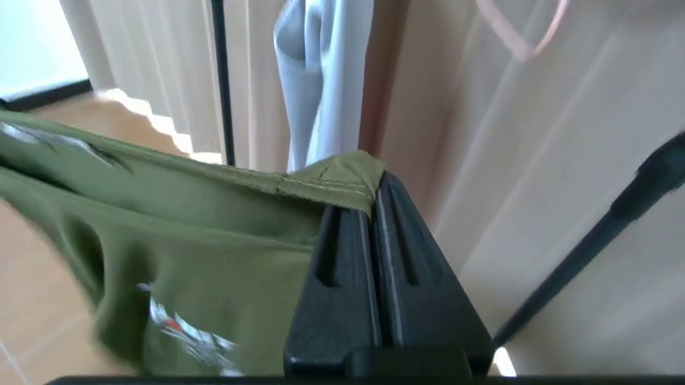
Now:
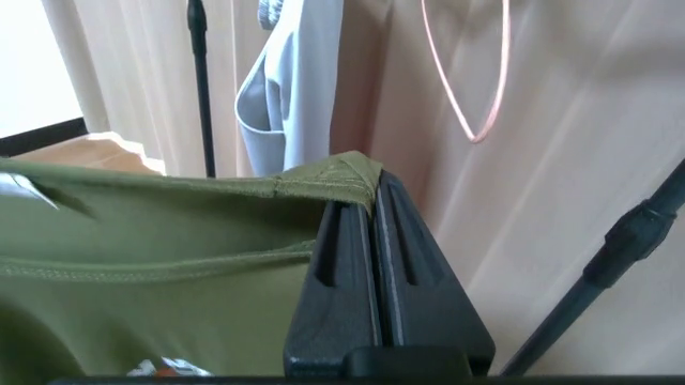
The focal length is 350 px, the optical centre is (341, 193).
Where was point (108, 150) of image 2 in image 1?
[113, 110]
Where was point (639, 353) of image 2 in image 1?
[642, 300]
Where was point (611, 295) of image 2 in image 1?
[621, 245]
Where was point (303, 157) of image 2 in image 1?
[341, 95]
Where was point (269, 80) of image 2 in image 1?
[308, 13]
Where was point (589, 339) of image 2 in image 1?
[595, 289]
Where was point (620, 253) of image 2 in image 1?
[651, 185]
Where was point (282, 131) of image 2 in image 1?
[319, 68]
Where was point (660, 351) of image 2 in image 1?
[663, 298]
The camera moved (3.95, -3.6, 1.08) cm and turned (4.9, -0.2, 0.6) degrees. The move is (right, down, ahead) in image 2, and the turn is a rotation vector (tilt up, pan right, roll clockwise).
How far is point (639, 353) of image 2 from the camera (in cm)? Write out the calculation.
Same point in image 1: (642, 300)
Lens distortion: small
Corrected for the turn = (642, 300) rotated by (-4.9, 0.2, -0.6) degrees = (655, 331)
Parallax in y = 331 − 353 = -22 px
Pixels from centre = 331 − 193 = 138 px
Depth = (focal length × move down − pixels from centre × move ahead) ÷ parallax = (350 × (-3.6) − 138 × 1.08) ÷ (-22) = (-1260 − 149.04) ÷ (-22) = -1409.04 ÷ (-22) = 64.0 cm
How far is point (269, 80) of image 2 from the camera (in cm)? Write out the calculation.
Same point in image 1: (308, 13)
Lens distortion: small
Corrected for the turn = (308, 13) rotated by (-4.9, 0.2, -0.6) degrees = (309, 50)
Parallax in x = 309 − 269 = 40 px
Pixels from centre = 309 − 341 = -32 px
Depth = (focal length × move right − pixels from centre × move ahead) ÷ parallax = (350 × 3.95 − (-32) × 1.08) ÷ 40 = (1382.5 − (-34.56)) ÷ 40 = 1417.06 ÷ 40 = 35.4 cm
